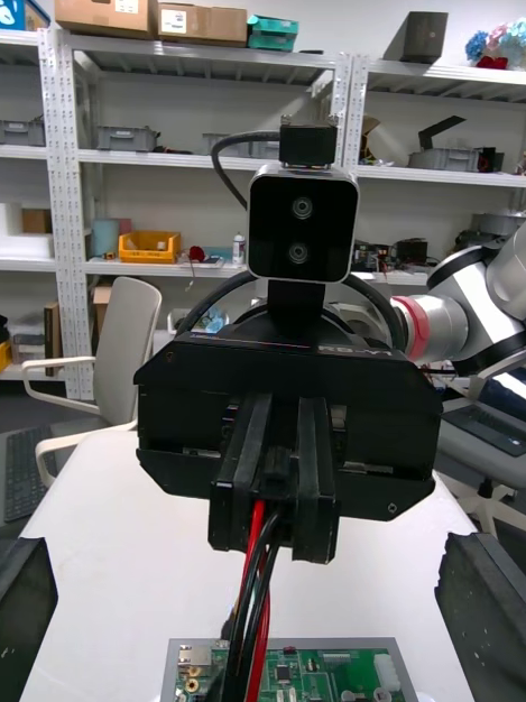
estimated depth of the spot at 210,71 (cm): 259.2
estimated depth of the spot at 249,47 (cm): 229.0
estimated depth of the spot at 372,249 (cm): 270.4
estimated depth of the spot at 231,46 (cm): 227.3
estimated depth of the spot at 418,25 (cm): 226.6
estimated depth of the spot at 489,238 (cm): 281.8
